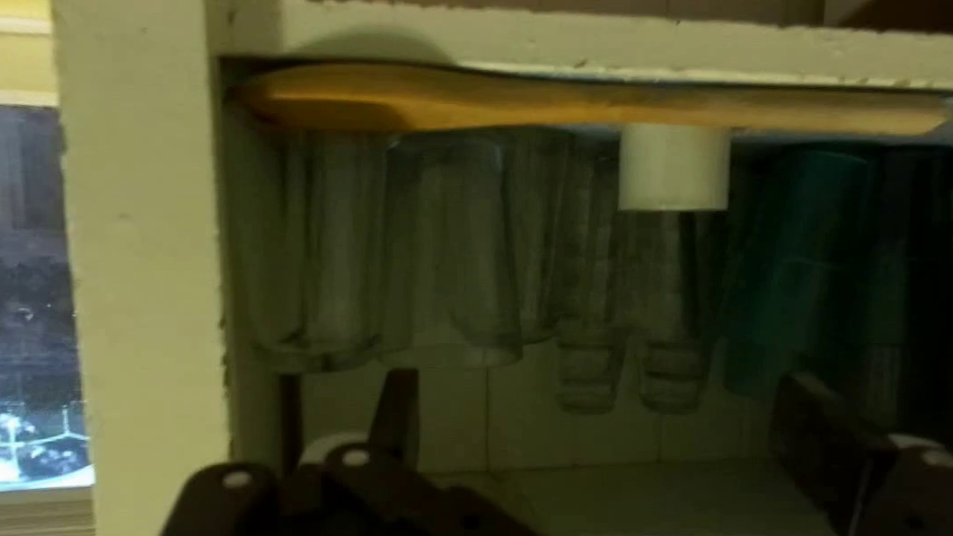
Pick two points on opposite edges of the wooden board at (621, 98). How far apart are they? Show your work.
Physical span ≈ 30.6 cm
Edge pixels: (235, 97), (946, 100)
Span in the image = √((946 - 235)² + (100 - 97)²) = 711 px
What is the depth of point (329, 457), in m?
0.12
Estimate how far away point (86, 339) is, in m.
0.20
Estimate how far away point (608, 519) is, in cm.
52.7
